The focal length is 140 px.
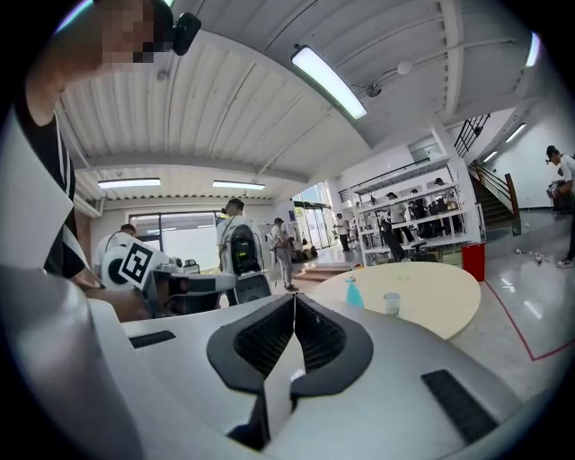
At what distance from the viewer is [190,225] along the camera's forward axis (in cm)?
356.1

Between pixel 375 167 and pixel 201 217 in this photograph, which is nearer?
pixel 201 217

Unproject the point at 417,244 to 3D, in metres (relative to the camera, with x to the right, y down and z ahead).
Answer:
(1.875, 0.239, 1.627)

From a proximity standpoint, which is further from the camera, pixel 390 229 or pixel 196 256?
pixel 196 256

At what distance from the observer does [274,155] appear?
254.8 cm

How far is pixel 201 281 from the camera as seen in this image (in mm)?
176

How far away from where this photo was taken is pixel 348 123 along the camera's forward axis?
1.69 metres

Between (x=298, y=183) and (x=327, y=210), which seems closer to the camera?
(x=298, y=183)

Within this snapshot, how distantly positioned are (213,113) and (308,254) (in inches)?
198.51

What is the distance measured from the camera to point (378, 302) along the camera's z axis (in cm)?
55.2

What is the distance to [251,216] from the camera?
447.4cm

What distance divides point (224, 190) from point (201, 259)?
2183 mm

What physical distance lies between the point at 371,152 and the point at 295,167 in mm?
1807

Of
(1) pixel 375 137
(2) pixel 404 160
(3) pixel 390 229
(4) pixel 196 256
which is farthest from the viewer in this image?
(2) pixel 404 160

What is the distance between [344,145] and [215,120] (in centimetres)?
244.8

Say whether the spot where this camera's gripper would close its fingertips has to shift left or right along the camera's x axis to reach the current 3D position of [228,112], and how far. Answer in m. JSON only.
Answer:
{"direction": "left", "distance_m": 0.833}

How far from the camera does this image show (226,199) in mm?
4047

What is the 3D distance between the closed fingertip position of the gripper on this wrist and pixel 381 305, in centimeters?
66.2

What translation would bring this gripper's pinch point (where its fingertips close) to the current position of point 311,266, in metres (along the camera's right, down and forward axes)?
(0.570, 1.129, 4.079)

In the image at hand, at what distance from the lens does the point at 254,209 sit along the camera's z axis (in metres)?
4.57

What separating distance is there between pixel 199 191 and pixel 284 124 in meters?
2.91

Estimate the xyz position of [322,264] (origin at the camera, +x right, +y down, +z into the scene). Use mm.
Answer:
(883, 1100, 4073)

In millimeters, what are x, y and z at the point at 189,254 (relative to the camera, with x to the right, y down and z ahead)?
(-3116, 767, 3434)

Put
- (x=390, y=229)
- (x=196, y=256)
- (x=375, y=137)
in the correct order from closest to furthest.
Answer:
(x=390, y=229) → (x=375, y=137) → (x=196, y=256)

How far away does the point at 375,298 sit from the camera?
23.44 inches

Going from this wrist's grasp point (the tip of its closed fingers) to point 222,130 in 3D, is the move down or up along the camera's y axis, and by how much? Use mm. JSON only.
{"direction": "up", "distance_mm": 1497}

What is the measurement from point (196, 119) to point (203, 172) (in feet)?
4.60
